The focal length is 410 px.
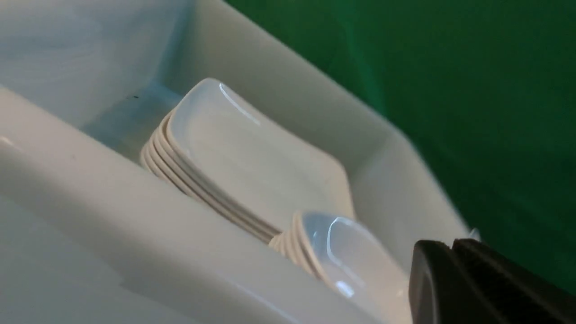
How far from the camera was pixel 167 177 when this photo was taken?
1.154ft

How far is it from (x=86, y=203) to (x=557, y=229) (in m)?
0.821

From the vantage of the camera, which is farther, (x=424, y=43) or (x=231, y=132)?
(x=424, y=43)

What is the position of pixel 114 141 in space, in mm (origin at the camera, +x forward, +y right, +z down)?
(421, -181, -26)

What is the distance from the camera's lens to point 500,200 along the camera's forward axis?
711 millimetres

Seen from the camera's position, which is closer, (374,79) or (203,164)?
(203,164)

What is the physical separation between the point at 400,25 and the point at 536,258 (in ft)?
1.643

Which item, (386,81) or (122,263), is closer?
(122,263)

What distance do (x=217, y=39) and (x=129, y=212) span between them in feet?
1.655

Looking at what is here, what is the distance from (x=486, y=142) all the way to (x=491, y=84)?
0.096 meters

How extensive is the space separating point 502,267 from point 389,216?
0.411 meters

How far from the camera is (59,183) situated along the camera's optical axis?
4.52 inches

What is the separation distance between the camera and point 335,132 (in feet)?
2.058

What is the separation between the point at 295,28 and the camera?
0.611 metres

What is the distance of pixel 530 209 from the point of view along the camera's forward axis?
2.345ft

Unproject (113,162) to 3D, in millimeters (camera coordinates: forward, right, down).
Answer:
(132, -57, -2)

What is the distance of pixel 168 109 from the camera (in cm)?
55.8

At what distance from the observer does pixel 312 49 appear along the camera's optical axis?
622mm

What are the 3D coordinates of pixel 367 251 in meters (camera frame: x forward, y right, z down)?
(0.317, 0.060, 0.066)

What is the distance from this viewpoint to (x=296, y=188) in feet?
1.529

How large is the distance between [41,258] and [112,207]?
32 mm

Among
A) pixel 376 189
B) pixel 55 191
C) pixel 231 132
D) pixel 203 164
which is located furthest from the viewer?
pixel 376 189

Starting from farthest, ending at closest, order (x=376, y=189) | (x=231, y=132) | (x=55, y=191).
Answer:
(x=376, y=189) → (x=231, y=132) → (x=55, y=191)
